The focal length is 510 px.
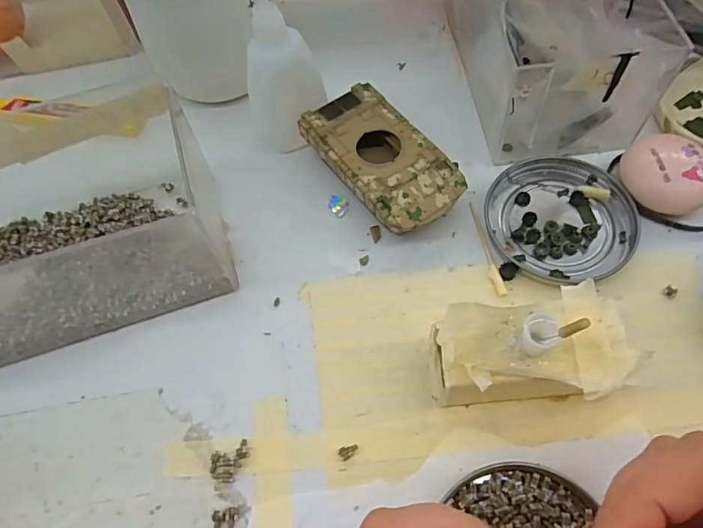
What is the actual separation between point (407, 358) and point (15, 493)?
0.592 ft

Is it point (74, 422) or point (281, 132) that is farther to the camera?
point (281, 132)

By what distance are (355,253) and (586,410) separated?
0.137 metres

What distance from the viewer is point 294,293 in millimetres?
266

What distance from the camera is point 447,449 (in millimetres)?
219

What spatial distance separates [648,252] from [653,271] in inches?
0.46

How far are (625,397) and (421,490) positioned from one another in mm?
103

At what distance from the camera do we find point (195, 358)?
253 millimetres

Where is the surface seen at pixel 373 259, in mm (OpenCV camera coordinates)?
(12, -2, 271)

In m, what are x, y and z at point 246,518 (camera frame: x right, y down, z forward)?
(-0.043, 0.107, 0.217)

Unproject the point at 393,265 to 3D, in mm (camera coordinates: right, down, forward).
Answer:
(23, 1, 268)

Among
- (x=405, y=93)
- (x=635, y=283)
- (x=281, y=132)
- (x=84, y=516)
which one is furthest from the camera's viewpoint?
(x=405, y=93)

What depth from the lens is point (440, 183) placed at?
26.5 centimetres

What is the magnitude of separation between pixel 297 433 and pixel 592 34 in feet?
0.936

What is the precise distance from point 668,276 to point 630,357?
77 millimetres

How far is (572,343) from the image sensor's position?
0.668 ft

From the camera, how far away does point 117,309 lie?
0.257 meters

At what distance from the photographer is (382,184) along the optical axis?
0.867 feet

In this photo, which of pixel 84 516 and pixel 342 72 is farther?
pixel 342 72

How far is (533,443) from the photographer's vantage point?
21.9 centimetres

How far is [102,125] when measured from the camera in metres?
0.262

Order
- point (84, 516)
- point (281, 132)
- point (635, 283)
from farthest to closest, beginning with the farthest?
1. point (281, 132)
2. point (635, 283)
3. point (84, 516)

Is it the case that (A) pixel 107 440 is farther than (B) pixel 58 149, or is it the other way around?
(B) pixel 58 149
